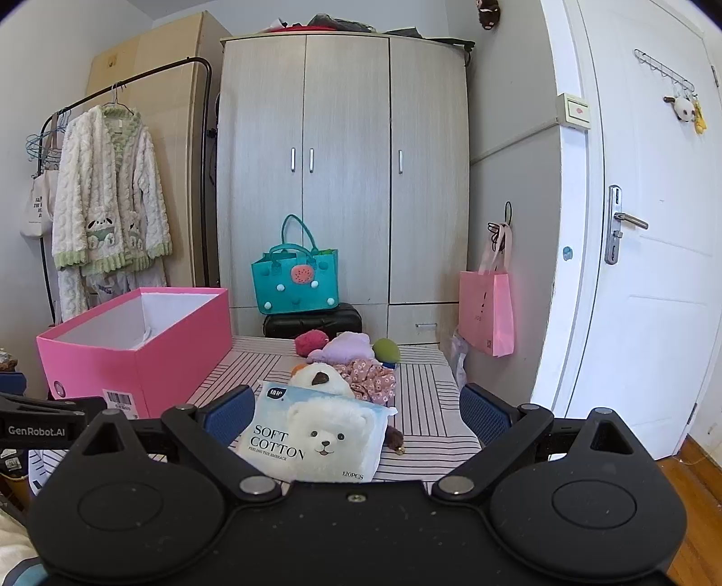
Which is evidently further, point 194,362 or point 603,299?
point 603,299

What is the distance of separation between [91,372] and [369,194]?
1176 mm

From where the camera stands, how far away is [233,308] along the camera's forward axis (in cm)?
134.5

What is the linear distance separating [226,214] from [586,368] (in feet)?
4.557

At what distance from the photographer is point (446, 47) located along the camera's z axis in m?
1.104

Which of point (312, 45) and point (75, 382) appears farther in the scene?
point (312, 45)

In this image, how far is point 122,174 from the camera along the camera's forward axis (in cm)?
97.6

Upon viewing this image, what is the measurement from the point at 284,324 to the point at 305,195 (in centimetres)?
51.0

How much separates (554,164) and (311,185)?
2.899 ft

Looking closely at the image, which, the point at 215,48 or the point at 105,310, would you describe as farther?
the point at 215,48

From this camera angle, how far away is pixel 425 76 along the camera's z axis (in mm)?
1146

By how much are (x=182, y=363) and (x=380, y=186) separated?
43.10 inches

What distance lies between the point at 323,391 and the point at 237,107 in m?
1.279

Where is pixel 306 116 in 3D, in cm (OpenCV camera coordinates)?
(-19.3, -77.8, 115.9)

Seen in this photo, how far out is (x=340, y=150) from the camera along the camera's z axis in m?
1.215

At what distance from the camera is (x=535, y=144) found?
789 mm

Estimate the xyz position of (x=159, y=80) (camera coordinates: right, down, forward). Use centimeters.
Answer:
(-92.0, -109.7, 108.7)

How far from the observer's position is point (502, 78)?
0.909m

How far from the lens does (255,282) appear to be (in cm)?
114.3

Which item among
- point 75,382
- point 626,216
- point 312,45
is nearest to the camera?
point 75,382

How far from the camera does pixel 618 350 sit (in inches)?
31.41

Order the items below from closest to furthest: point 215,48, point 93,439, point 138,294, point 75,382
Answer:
1. point 93,439
2. point 75,382
3. point 138,294
4. point 215,48

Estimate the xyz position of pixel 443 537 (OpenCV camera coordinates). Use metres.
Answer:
(0.014, 0.035, 0.043)
